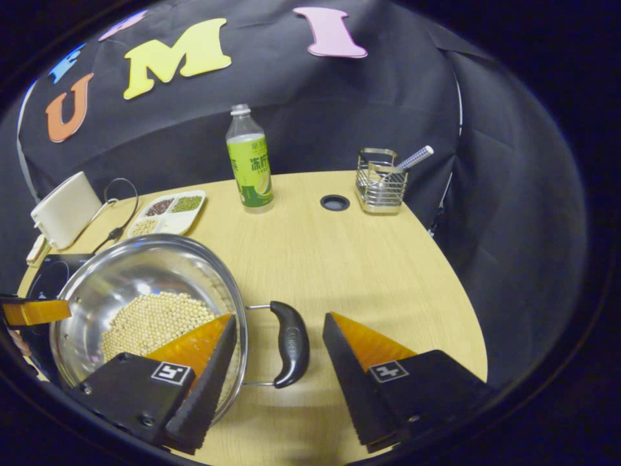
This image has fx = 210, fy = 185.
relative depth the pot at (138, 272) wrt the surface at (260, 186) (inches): -5.3
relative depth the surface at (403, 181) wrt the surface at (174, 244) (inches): 4.9
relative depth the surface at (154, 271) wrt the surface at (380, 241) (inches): -4.0
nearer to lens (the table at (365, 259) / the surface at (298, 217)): table at (365, 259)
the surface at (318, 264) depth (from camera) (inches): 10.9
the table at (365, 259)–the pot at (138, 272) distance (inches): 12.4
